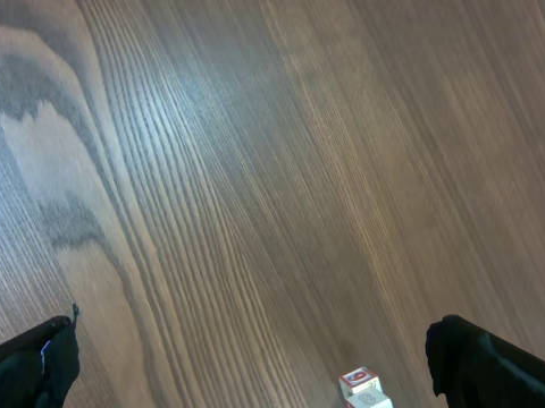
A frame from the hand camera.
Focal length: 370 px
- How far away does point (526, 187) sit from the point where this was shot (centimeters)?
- 46.6 cm.
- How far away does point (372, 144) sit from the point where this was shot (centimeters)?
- 40.7 cm.
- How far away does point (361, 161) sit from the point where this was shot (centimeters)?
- 40.1 cm.
